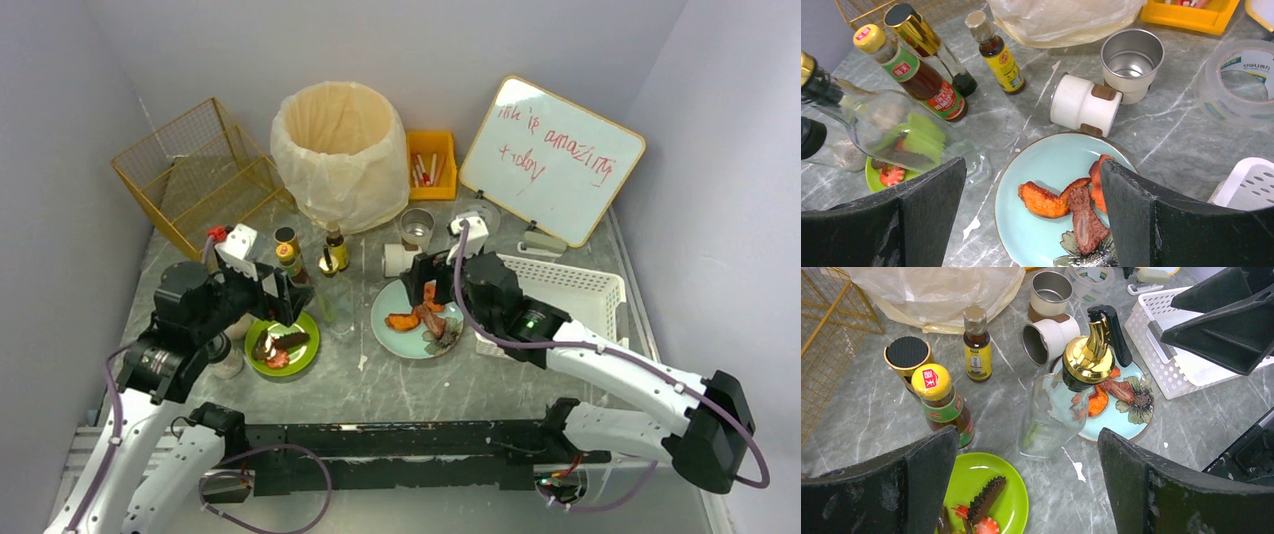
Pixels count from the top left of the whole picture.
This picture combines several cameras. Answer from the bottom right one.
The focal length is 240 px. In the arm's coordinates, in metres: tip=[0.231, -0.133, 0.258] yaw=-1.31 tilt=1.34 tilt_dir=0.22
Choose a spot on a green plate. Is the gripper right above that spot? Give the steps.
Green plate: pixel (1007, 489)
Where the gripper would land: (1005, 479)
Offset right in the image ≈ 0.005 m
Offset up in the image ≈ -0.014 m
Image right, in the arm's axes = (cos(yaw), sin(yaw)) = (cos(-1.31), sin(-1.31)) = (0.258, -0.966)
Image up, in the arm's axes = (-sin(yaw), cos(yaw)) = (0.966, 0.258)
Move = offset right * image right + offset up * image up = 0.005 * (0.258, -0.966) + (-0.014) * (0.966, 0.258) = (-0.012, -0.008) m
Goal = tip + move = (0.231, -0.133) + (-0.012, -0.008) = (0.219, -0.141) m
Distance to move = sqrt((-0.012)^2 + (-0.008)^2) = 0.014 m
Lined up (within 0.02 m)? 0.014 < 0.02, so yes
